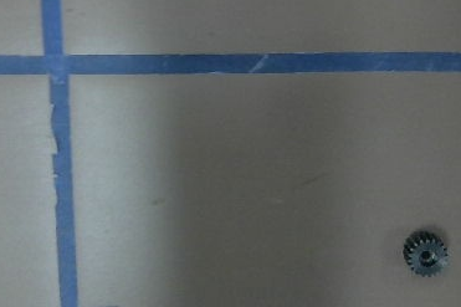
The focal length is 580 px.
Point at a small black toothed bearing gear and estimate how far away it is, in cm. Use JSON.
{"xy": [425, 254], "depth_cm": 31.0}
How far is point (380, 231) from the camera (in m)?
0.31
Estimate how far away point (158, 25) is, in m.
0.29
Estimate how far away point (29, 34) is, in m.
0.29
